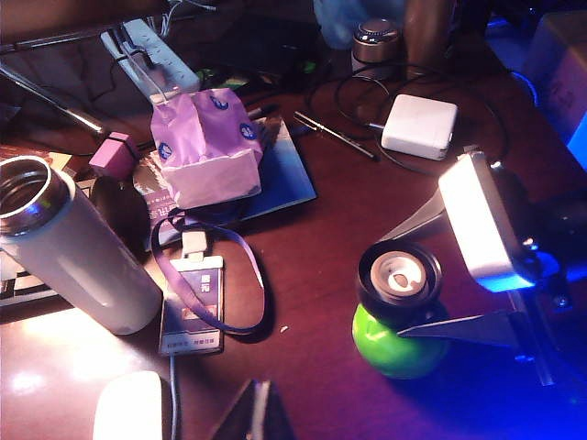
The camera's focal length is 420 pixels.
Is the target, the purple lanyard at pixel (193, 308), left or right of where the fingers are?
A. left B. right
A
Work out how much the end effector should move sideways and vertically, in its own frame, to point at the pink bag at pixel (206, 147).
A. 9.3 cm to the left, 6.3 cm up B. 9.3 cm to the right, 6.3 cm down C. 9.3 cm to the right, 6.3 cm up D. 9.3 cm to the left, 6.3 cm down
D
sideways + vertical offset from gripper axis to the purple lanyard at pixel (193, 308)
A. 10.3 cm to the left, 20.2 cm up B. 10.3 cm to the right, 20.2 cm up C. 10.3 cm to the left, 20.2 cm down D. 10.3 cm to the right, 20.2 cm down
C
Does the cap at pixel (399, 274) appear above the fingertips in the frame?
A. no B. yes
B
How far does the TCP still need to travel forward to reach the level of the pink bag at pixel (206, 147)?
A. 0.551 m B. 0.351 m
B
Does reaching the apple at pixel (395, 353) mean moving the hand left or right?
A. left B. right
B
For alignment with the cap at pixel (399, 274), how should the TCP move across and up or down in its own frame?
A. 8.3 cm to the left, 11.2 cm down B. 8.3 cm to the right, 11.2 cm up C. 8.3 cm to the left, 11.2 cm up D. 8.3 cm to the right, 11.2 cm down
D
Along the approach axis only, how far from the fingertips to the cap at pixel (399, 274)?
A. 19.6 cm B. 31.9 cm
A
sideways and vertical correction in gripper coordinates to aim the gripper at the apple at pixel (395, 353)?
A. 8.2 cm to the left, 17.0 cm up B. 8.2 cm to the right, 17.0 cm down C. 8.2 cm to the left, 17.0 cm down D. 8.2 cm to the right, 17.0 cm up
B
